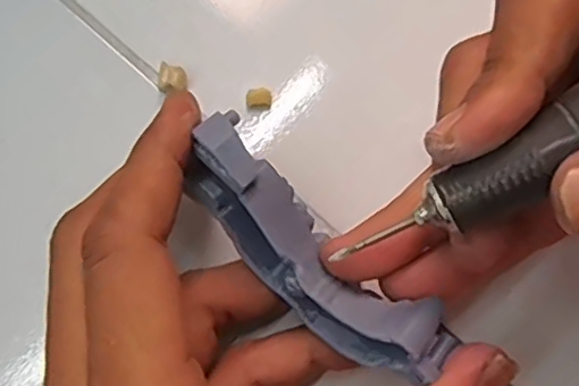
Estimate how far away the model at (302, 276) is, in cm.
18.8
